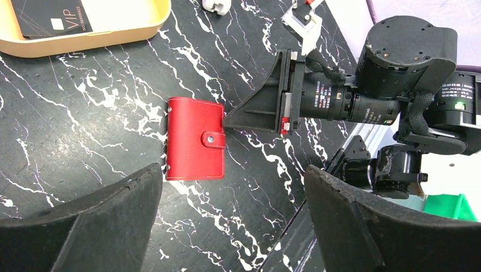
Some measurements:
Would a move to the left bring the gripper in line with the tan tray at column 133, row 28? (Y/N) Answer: Y
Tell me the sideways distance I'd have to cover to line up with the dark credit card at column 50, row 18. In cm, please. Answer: 17.7 cm left
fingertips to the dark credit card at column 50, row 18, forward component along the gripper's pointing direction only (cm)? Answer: 15.7 cm
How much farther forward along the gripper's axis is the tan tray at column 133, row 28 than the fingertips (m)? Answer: 0.183 m
